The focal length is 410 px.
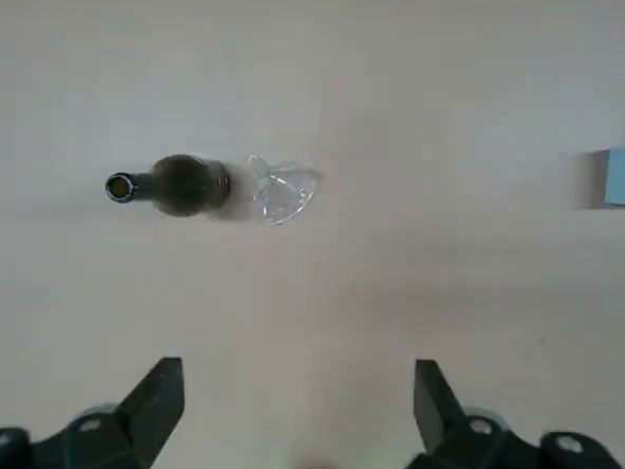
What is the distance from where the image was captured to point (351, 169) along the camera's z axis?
680mm

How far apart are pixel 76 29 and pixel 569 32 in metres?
0.794

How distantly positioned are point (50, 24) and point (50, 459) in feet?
2.565

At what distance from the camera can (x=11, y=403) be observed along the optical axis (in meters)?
0.746

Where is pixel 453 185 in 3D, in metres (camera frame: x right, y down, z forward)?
(0.235, -0.082, 0.678)

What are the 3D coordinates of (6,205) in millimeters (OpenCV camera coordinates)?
(-518, -49, 705)

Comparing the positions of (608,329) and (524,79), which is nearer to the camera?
(524,79)

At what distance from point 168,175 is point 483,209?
496 mm

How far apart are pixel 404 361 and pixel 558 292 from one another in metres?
0.290

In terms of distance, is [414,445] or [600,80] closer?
[600,80]

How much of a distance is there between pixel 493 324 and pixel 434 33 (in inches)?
19.52

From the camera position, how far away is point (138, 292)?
716 mm

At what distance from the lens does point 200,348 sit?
724 mm

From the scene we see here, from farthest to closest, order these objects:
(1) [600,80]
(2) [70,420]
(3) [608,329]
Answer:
1. (2) [70,420]
2. (3) [608,329]
3. (1) [600,80]

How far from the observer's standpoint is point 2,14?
0.670 m

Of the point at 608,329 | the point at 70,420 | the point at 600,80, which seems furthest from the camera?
the point at 70,420

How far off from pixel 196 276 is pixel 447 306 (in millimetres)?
433

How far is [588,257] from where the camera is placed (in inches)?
26.98

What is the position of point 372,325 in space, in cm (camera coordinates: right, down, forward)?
(10.5, 15.7, 71.0)

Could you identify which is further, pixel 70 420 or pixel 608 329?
pixel 70 420

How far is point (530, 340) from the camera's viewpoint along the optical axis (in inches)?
27.73

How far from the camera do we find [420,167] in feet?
2.220

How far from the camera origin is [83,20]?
0.667 meters
